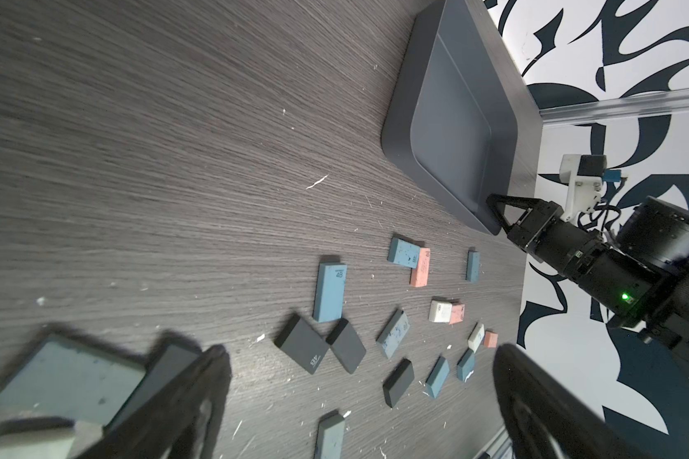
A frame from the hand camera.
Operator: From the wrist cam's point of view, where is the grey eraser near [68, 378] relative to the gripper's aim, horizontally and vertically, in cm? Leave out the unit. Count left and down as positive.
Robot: [13.0, 3.4]
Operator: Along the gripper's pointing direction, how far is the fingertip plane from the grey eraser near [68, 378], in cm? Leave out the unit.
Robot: 1.6
